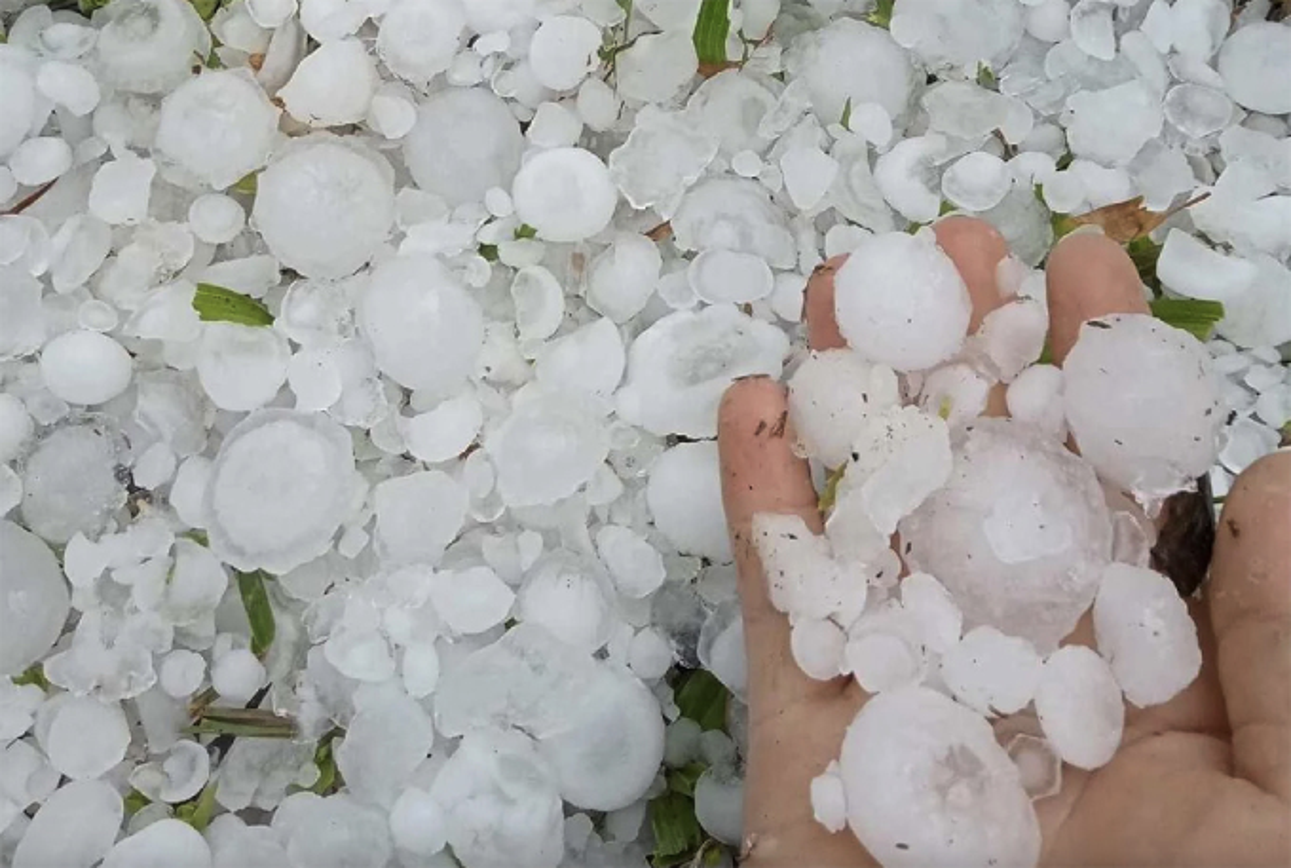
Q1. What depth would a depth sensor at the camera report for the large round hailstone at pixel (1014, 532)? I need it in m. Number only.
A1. 0.352

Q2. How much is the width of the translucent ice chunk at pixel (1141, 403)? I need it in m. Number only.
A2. 0.027

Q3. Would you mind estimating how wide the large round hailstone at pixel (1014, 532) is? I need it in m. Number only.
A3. 0.036

